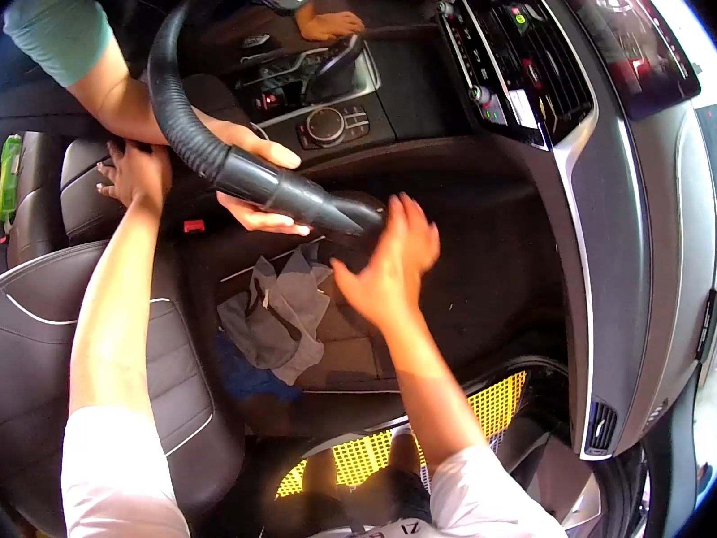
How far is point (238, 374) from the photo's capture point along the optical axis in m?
0.528

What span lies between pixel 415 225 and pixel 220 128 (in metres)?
0.247

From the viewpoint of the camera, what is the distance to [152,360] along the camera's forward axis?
15.30 inches

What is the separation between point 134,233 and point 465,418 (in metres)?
0.457

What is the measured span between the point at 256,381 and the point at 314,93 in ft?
1.861

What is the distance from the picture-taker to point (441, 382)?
1.018 ft

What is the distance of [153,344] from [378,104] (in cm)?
57.0

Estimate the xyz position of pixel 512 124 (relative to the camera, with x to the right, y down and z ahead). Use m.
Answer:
(0.196, -0.180, 0.275)

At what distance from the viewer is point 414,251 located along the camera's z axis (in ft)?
1.079

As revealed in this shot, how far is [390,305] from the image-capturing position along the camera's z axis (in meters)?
0.320

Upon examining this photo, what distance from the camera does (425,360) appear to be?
314 mm

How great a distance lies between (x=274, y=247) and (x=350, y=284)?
0.254m

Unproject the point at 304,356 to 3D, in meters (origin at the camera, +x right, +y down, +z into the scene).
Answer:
(-0.106, 0.174, 0.527)

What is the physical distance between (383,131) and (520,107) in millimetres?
208

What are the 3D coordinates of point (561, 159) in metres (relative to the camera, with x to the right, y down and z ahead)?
(0.233, -0.122, 0.236)

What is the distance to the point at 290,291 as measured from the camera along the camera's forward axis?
0.494 m

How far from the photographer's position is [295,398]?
0.564 meters

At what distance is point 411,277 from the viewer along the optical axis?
0.331m
